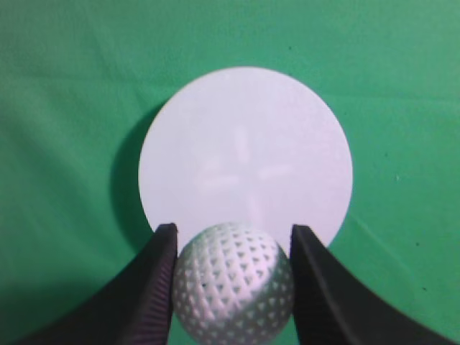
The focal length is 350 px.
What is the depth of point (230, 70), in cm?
19.9
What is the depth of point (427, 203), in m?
0.198
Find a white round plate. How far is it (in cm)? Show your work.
Position in the image: (245, 146)
Edge pixels: (140, 158), (351, 161)
Size in the image = √((351 - 140)² + (161 - 158)²) = 211 px
Physical size ≈ 11.8 cm
Depth = focal length × physical size / size in the image = 350 × 11.8 / 211 = 19.6 cm
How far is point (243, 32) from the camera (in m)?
0.210
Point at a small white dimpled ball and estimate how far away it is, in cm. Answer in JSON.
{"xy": [233, 282], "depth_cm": 9.4}
